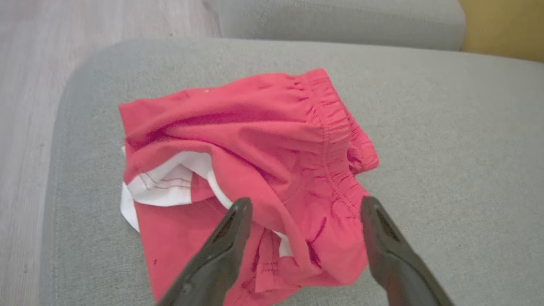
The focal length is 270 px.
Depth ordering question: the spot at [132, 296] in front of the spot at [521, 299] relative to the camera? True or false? True
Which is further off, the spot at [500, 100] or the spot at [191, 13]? spot at [191, 13]
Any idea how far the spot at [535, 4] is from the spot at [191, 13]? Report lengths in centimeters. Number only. 98.0
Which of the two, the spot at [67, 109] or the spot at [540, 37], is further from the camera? spot at [540, 37]
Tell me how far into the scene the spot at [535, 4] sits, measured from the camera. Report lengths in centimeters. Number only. 53.8
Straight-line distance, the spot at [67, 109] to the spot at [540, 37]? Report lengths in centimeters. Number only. 96.9
